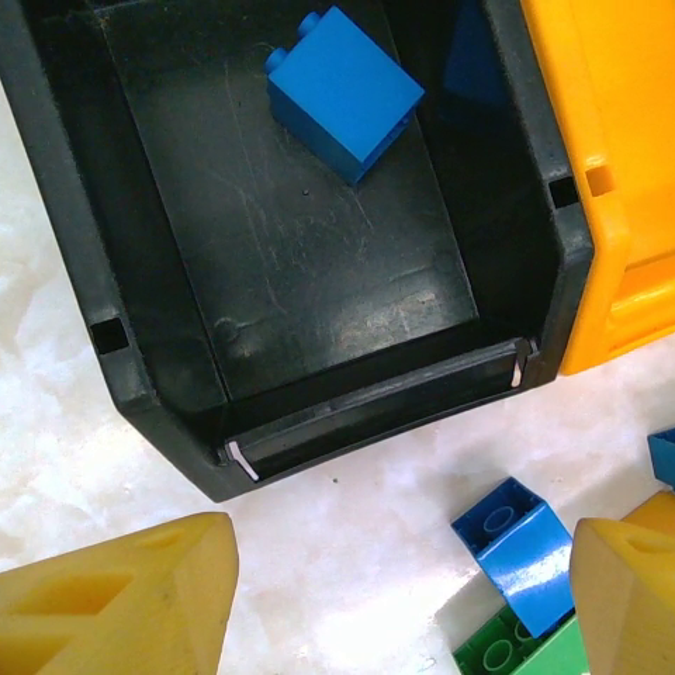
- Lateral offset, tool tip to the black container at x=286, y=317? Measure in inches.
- For the black container at x=286, y=317: 1.7 in to the left.
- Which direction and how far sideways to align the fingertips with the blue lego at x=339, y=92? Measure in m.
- That's 0.020 m to the left.
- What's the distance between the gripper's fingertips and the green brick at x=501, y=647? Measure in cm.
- I estimate 14.8 cm.
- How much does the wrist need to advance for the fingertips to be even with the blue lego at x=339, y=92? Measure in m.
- 0.119 m ahead.
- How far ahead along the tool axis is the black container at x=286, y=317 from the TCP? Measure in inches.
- Looks like 4.6 in.
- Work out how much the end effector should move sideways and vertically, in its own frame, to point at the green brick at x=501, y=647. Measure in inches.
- To line the gripper up with the green brick at x=501, y=647 in its own frame, it should move 1.5 in to the right and 4.9 in down.
